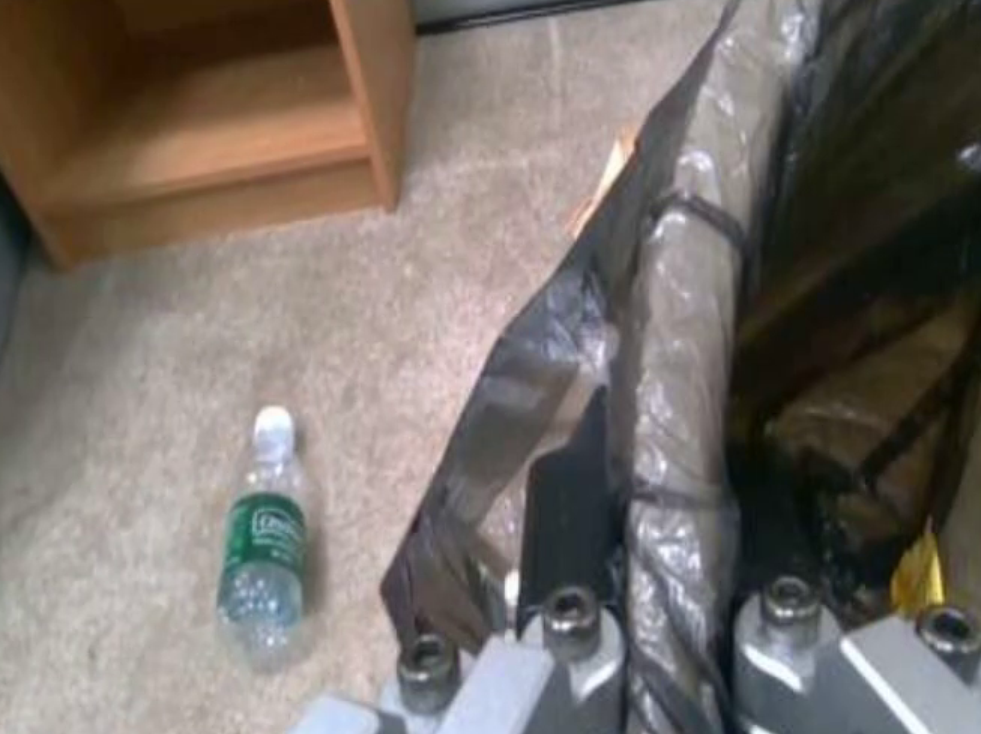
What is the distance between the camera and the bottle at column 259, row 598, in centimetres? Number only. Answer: 58.0
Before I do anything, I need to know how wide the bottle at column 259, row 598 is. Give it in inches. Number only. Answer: 2.4
